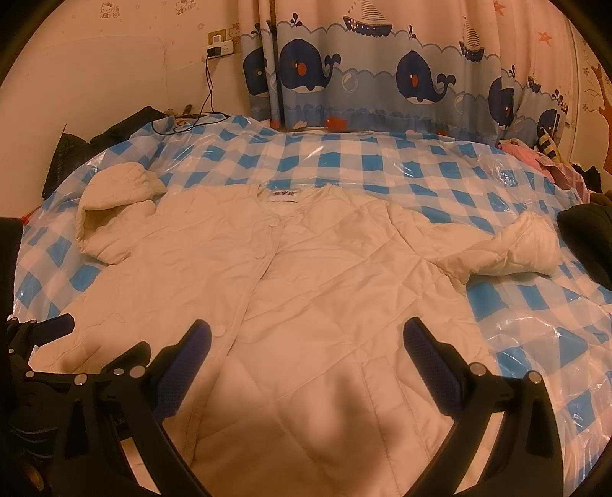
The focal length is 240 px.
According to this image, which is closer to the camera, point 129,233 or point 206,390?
point 206,390

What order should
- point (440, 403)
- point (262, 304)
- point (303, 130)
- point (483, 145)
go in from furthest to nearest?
point (303, 130) > point (483, 145) > point (262, 304) > point (440, 403)

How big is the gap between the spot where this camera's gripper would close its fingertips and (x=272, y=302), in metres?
0.143

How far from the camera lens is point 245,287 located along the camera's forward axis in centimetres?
28.2

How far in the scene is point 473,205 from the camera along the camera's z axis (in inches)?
16.71

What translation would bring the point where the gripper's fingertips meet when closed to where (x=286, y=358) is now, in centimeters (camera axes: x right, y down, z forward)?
(-2.0, 6.2, 7.8)

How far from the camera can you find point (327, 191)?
483mm

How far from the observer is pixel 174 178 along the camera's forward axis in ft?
1.600

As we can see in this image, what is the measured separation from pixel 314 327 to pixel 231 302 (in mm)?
101

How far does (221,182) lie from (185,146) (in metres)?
0.205

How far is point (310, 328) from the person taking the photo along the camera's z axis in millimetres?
235

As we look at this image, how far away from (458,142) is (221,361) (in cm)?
81.5

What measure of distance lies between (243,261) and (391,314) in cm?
20.8

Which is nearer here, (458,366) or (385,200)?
(458,366)

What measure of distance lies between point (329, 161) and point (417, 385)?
1.699 feet

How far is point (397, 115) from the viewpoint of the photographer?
2.418ft

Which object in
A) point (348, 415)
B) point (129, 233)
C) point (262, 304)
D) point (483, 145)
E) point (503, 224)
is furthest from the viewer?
point (483, 145)

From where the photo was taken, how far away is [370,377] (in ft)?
0.617

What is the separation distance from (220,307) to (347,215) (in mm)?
273

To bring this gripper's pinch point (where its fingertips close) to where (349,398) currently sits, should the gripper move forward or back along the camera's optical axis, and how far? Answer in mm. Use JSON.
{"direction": "forward", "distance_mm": 44}

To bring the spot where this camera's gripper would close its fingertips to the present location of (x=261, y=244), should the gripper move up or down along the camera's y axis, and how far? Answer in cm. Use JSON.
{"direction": "up", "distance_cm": 5.3}

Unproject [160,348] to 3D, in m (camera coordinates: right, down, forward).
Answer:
(-0.158, 0.101, 0.204)

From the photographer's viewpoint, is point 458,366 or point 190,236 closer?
point 458,366

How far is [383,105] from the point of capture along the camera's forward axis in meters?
0.727

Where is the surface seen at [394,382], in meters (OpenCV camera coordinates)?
(0.081, 0.117, 0.182)

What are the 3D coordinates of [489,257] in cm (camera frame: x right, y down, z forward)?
(23.1, 0.3, 23.0)

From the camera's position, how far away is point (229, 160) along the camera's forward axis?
55.3 cm
